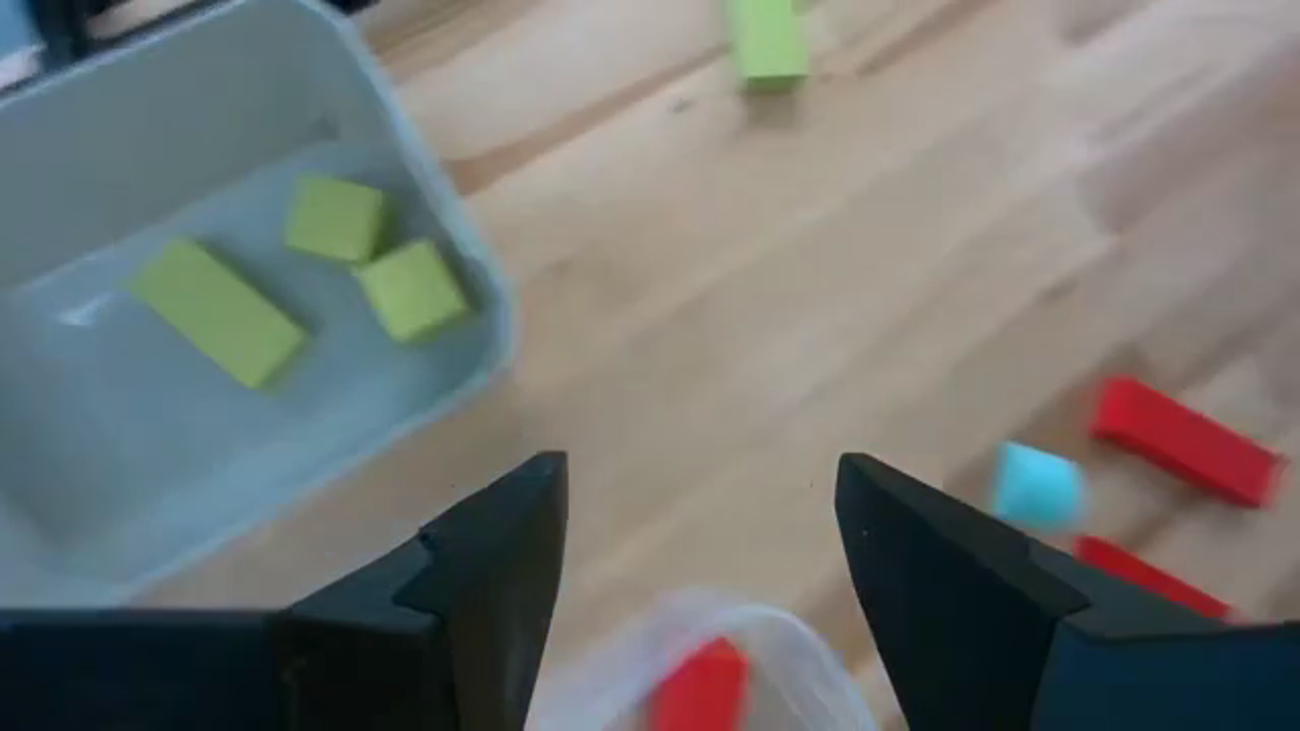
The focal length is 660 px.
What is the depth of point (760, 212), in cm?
29.9
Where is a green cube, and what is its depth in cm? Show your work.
Location: (340, 210)
Edges: (293, 207), (383, 232)
Span in the image = √((383 − 293)² + (232 − 207)²) = 93 px
Physical span ≈ 3.4 cm
Distance from the camera = focal length × physical span / span in the image = 660 × 3.4 / 93 = 24.1 cm
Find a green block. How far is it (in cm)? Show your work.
Location: (196, 293)
Edges: (155, 258), (283, 367)
Span in the image = √((283 − 155)² + (367 − 258)²) = 168 px
Physical span ≈ 5.9 cm
Distance from the camera = focal length × physical span / span in the image = 660 × 5.9 / 168 = 23.2 cm
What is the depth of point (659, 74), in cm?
29.8
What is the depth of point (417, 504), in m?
0.264
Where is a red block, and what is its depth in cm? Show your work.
Location: (1199, 449)
Edges: (1173, 472), (1200, 415)
Span in the image = √((1200 − 1173)² + (472 − 415)²) = 63 px
Physical span ≈ 3.0 cm
Distance from the camera = focal length × physical span / span in the image = 660 × 3.0 / 63 = 31.4 cm
